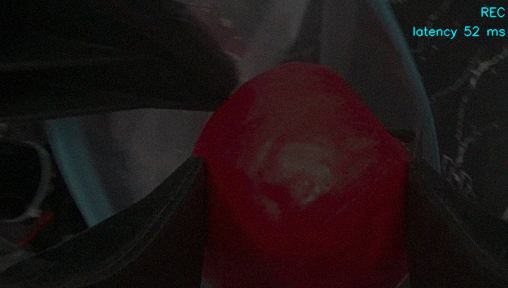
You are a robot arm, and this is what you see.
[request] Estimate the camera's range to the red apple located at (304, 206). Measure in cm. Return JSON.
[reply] {"estimate_cm": 12.7}
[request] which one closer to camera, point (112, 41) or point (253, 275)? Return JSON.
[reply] {"estimate": "point (253, 275)"}
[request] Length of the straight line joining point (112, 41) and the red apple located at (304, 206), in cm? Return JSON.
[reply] {"estimate_cm": 7.7}
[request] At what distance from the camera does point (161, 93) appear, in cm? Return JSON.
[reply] {"estimate_cm": 17.7}
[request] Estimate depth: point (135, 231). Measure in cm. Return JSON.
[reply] {"estimate_cm": 9.6}
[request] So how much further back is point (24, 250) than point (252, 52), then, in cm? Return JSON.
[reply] {"estimate_cm": 27.4}
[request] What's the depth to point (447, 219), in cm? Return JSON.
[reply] {"estimate_cm": 9.8}
